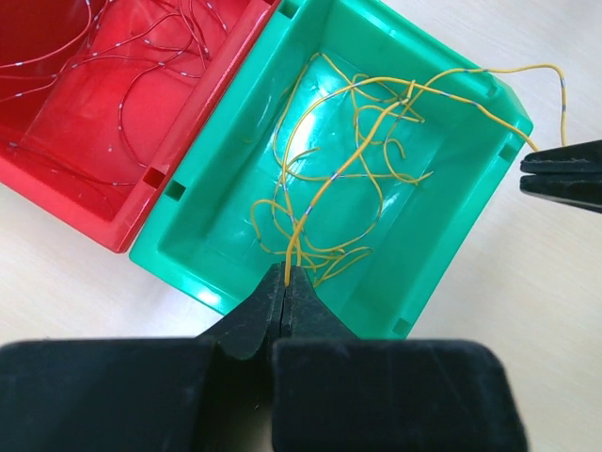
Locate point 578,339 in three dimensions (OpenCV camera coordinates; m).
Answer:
(0.183, 0.072, 0.242)

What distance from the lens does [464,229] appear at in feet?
0.523

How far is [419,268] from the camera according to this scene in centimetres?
16.2

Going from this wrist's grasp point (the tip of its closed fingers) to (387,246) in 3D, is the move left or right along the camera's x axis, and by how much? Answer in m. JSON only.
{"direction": "right", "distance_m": 0.056}

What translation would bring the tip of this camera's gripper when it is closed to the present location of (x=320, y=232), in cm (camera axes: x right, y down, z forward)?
(1.6, -1.6, 7.6)

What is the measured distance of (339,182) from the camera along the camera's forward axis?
22.5 centimetres

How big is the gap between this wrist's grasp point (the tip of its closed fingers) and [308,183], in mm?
87

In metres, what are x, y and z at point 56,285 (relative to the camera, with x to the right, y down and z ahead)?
(-0.148, 0.033, 0.219)

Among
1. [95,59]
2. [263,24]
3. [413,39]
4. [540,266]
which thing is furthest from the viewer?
[540,266]

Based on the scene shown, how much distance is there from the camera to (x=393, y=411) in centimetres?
3.0

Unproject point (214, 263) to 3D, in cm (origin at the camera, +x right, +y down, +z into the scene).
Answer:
(-4.8, 1.7, 19.9)

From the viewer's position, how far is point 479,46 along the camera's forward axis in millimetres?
231

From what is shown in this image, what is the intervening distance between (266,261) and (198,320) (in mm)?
56

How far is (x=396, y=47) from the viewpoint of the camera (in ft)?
0.636

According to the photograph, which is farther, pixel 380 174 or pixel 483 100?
pixel 380 174

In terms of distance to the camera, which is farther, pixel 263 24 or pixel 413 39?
pixel 413 39

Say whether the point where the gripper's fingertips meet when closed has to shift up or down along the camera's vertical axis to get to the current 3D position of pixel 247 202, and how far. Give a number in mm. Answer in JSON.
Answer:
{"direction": "up", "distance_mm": 33}

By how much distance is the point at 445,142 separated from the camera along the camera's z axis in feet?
0.745

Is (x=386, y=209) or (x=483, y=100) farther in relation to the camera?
(x=386, y=209)

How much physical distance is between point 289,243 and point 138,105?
120 mm

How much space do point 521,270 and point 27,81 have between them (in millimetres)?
306

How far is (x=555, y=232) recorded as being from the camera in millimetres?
238

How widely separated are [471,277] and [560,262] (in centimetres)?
6.1

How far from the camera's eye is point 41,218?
0.710 feet

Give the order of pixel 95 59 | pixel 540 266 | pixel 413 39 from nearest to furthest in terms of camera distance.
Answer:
pixel 413 39 → pixel 95 59 → pixel 540 266

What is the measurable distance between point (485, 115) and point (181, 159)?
0.505 ft

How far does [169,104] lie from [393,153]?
0.453 ft
